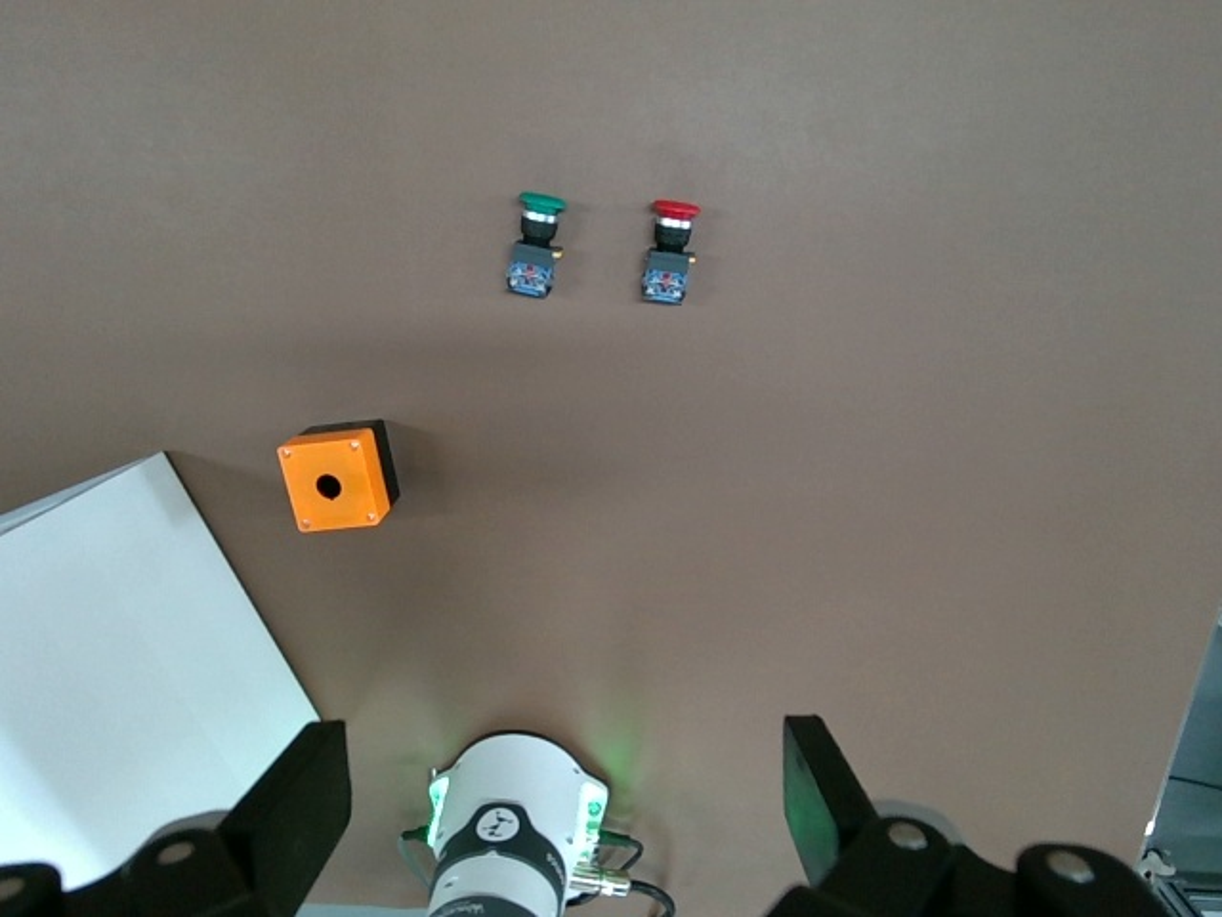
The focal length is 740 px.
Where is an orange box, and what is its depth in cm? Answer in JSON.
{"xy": [337, 467], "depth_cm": 61.6}
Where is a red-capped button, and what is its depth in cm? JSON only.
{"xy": [669, 209], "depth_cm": 58.1}
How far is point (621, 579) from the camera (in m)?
0.711
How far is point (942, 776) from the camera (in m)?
0.776
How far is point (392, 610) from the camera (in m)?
0.730
